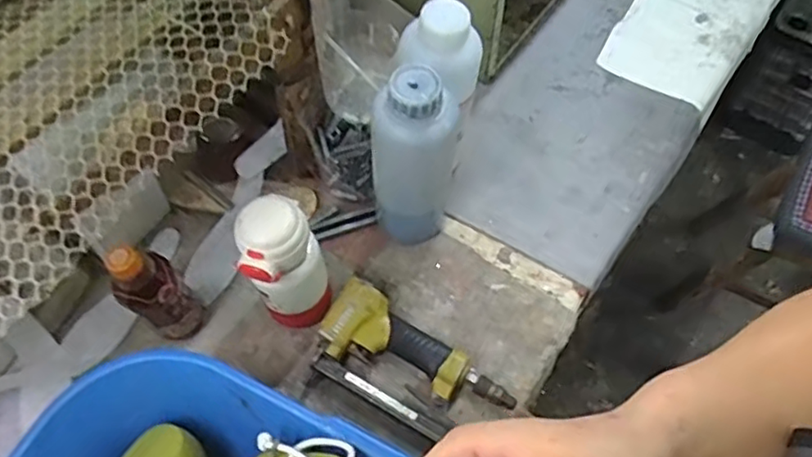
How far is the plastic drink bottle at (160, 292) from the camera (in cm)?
68.8
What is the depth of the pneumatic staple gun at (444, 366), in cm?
70.7
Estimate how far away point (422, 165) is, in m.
0.68
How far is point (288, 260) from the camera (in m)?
0.64
